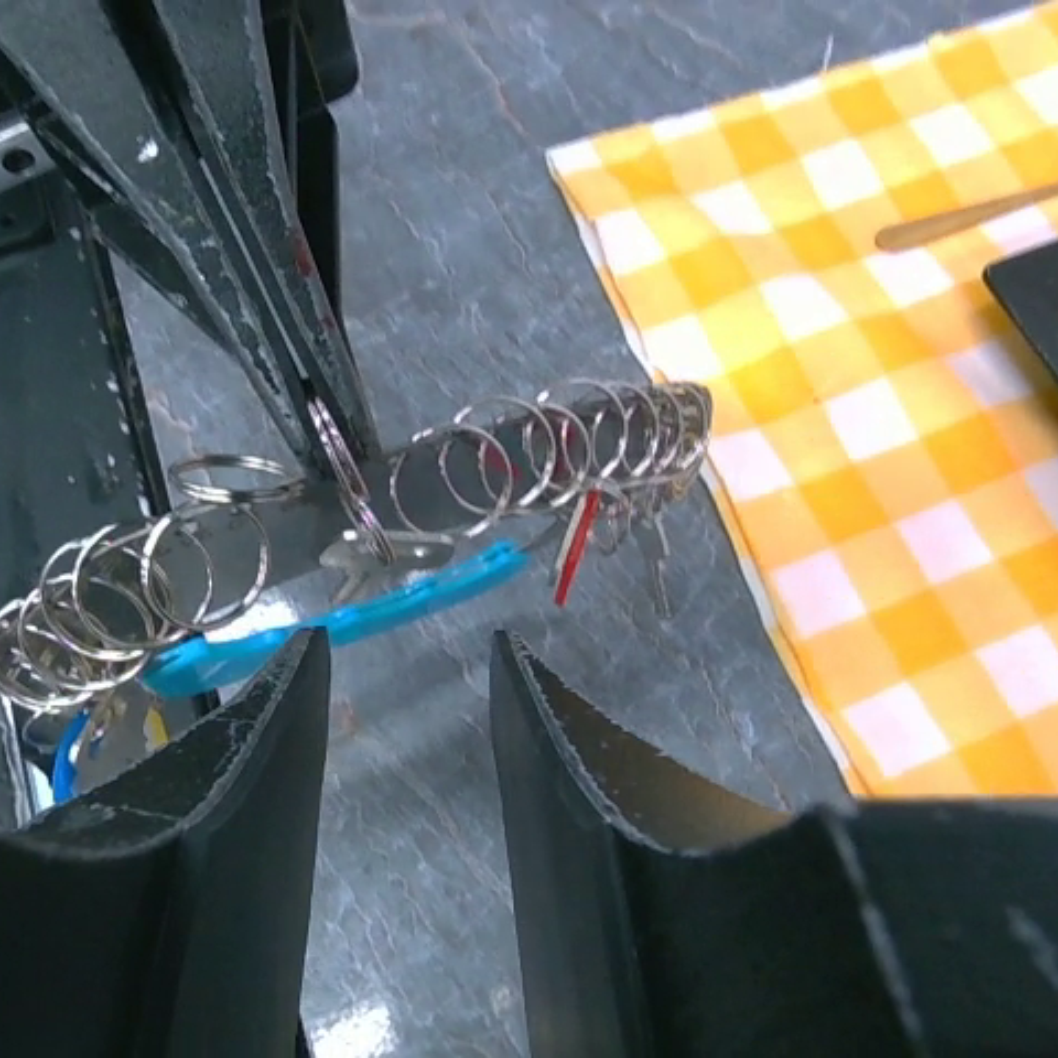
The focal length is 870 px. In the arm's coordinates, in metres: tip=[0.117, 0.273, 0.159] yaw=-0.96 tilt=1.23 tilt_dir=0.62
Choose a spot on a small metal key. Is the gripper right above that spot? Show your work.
Small metal key: at (657, 578)
Going straight down, the gripper lands at: (426, 749)
Error right in the picture ≈ 0.082 m
Error up in the picture ≈ 0.058 m
Picture right, in the arm's axes = (cos(yaw), sin(yaw)) = (cos(-0.96), sin(-0.96)) = (0.574, -0.819)
Picture up, in the arm's axes = (-sin(yaw), cos(yaw)) = (0.819, 0.574)
Move = error right · picture right + error up · picture up = 0.082 · (0.574, -0.819) + 0.058 · (0.819, 0.574) = (0.095, -0.034) m
Target = tip + move = (0.117, 0.273) + (0.095, -0.034) = (0.212, 0.239) m
Distance to move = √(0.095² + (-0.034)²) = 0.101 m
Lined up (within 0.02 m)? 0.101 ≥ 0.02, so no
